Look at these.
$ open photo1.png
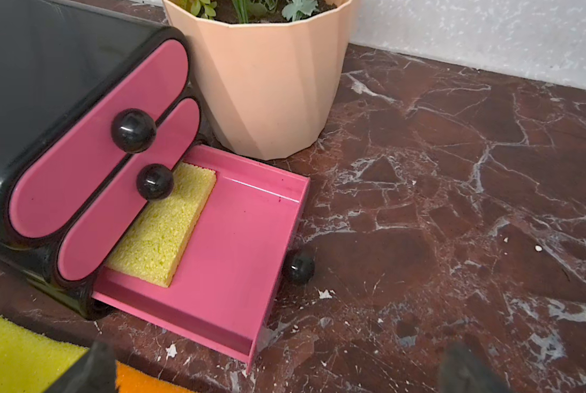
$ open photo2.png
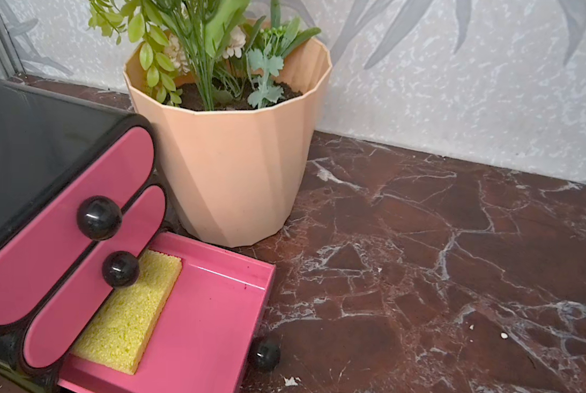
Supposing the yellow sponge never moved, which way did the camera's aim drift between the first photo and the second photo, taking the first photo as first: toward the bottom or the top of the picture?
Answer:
the top
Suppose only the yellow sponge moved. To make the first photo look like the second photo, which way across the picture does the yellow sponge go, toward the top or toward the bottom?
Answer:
toward the bottom
